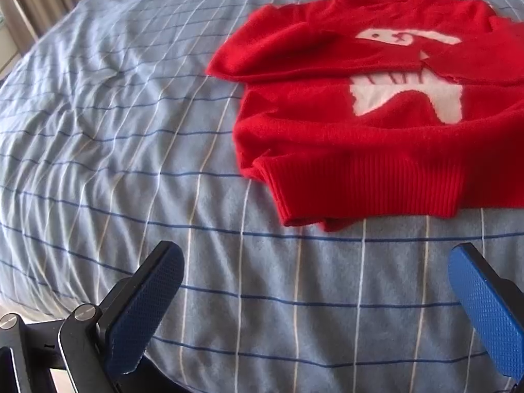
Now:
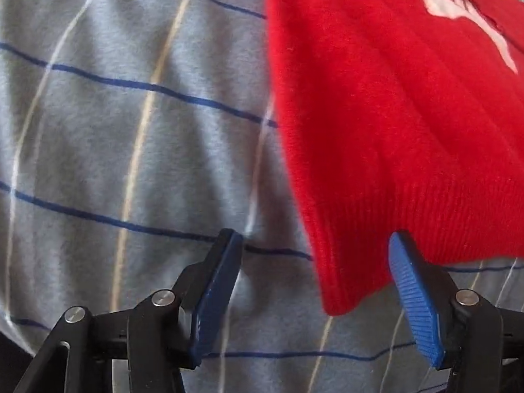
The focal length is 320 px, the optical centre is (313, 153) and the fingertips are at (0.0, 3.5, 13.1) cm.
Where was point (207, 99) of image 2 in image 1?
[213, 227]
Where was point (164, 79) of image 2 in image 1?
[194, 222]
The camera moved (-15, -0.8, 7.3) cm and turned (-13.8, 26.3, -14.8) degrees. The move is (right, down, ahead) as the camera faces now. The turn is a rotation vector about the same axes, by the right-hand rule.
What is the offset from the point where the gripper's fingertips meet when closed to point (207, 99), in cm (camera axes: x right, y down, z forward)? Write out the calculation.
Match in image 1: (213, 227)
Lens distortion: small
Corrected for the turn = (213, 227) rotated by (13.8, -26.3, 14.8) degrees = (2, 100)
Shift in x = 2 - 207 = -205 px
Pixels from centre = 2 - 313 = -311 px
Depth = (focal length * move right - pixels from centre * move ahead) / shift = (320 * (-15) - (-311) * 7.3) / (-205) = (-4800 - (-2270.3)) / (-205) = -2529.7 / (-205) = 12.3 cm
Right of the camera ≈ -4.3 cm
Down from the camera ≈ -2.2 cm
From the fingertips = (right, down, depth) - fingertips = (-4.3, -2.2, 12.3) - (0.0, 3.5, 13.1) = (-4.3, -5.7, -0.8) cm
Between the fingers? no
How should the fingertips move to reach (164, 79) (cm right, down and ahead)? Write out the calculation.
Match in image 1: (194, 222)
Lens distortion: significant, but it mostly cancels in the depth
Corrected for the turn = (194, 222) rotated by (13.8, -26.3, 14.8) degrees = (-31, 86)
Shift in x = -31 - 164 = -195 px
Pixels from centre = -31 - 313 = -344 px
Depth = (focal length * move right - pixels from centre * move ahead) / shift = (320 * (-15) - (-344) * 7.3) / (-195) = (-4800 - (-2511.2)) / (-195) = -2288.8 / (-195) = 11.7 cm
Right of the camera ≈ -6.0 cm
Down from the camera ≈ -3.0 cm
From the fingertips = (right, down, depth) - fingertips = (-6.0, -3.0, 11.7) - (0.0, 3.5, 13.1) = (-6.0, -6.5, -1.4) cm
Between the fingers? no
